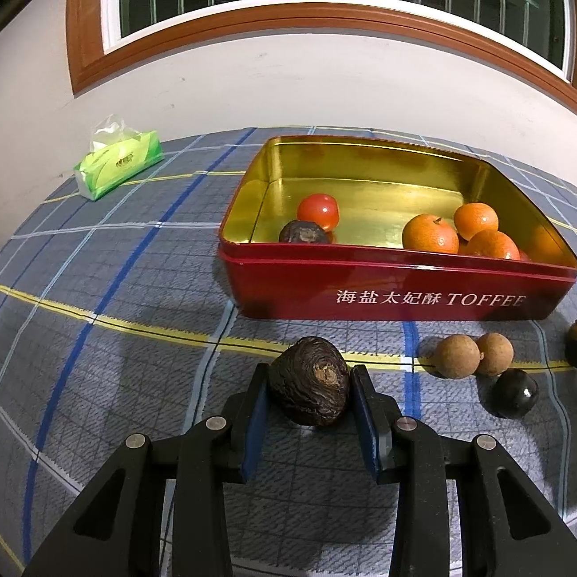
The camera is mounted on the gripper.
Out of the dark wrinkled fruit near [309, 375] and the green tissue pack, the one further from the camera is the green tissue pack.
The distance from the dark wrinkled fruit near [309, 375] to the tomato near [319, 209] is 12.3 centimetres.
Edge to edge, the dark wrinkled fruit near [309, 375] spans 3.2 centimetres.
